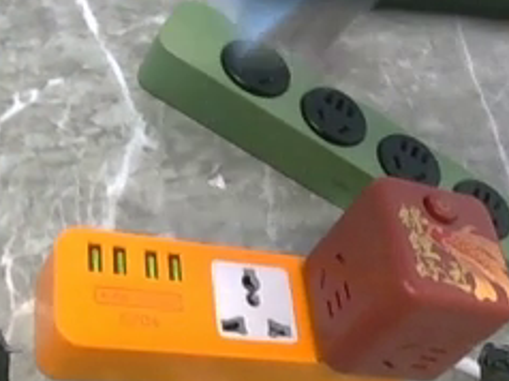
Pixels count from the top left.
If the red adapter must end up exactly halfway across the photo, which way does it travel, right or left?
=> Left
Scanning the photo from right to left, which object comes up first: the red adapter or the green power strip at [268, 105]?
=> The red adapter
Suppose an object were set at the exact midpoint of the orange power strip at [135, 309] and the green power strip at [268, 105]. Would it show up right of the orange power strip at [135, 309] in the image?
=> Yes
